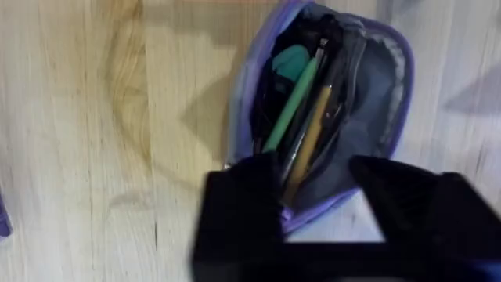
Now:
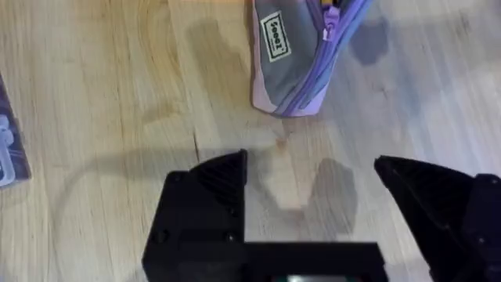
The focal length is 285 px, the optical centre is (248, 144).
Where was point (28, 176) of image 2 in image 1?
[10, 232]
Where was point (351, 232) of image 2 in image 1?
out of view
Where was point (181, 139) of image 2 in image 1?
[142, 226]
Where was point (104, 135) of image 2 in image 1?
[74, 210]
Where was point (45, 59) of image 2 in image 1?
[20, 129]
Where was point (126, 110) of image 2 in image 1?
[95, 191]
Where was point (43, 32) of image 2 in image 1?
[18, 101]
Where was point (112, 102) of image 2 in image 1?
[83, 182]
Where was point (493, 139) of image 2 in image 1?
out of view
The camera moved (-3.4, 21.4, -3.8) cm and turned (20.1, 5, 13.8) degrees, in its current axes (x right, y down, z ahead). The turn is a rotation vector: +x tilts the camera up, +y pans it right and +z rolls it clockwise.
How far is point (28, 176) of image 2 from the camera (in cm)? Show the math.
In image 1: (10, 232)
Lens distortion: small
With the camera's turn undone = (10, 232) rotated by (-20.1, -5, -13.8) degrees = (-55, 462)
Shift in y = 462 − 176 = 286 px
Pixels from centre = 462 − 144 = 318 px
Depth = (focal length × move down − pixels from centre × move ahead) ÷ shift = (285 × 21.4 − 318 × (-3.8)) ÷ 286 = (6099 − (-1208.4)) ÷ 286 = 7307.4 ÷ 286 = 25.6 cm
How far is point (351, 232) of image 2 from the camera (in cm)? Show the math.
In image 1: out of view, so can't triangulate
Estimated depth ≈ 28.5 cm
